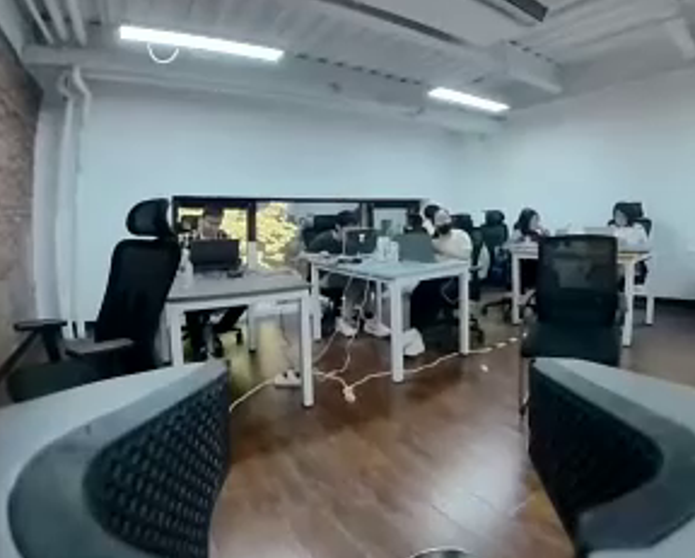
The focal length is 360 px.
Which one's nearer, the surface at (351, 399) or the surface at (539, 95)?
The surface at (351, 399)

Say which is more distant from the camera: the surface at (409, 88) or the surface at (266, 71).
The surface at (409, 88)

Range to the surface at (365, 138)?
Around 4.55 m

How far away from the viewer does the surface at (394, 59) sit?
Around 3.56 m

